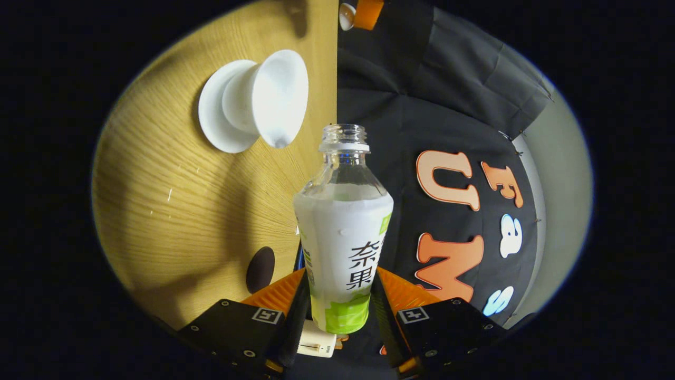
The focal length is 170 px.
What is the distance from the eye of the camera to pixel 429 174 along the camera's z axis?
23.63 inches

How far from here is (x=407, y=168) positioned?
61.1cm

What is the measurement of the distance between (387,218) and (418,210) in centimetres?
53.3

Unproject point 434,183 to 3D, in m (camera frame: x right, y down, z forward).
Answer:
(0.374, -0.046, 0.583)

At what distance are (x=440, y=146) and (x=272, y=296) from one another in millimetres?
815

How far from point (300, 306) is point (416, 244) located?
1.712ft

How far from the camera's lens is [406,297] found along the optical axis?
3.32 inches

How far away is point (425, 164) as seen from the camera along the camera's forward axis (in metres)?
0.62

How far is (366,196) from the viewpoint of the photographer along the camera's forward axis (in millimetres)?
83

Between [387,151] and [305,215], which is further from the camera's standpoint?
[387,151]

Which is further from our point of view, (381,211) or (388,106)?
(388,106)

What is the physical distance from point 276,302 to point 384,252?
0.49 meters

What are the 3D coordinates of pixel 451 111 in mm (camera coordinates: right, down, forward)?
(655, -544, 706)

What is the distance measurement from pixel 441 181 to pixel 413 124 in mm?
334

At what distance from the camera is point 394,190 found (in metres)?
0.58

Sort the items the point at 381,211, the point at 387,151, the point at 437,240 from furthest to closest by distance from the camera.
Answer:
the point at 387,151, the point at 437,240, the point at 381,211

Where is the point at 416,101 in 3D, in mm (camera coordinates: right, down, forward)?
(418, -571, 714)

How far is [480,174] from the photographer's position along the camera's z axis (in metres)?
0.58

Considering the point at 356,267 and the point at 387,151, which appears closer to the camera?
the point at 356,267

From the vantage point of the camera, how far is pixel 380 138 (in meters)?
0.67

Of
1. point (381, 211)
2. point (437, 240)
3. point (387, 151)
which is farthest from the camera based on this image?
point (387, 151)

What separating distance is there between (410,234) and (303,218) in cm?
52.9

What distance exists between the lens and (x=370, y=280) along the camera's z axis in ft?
0.34
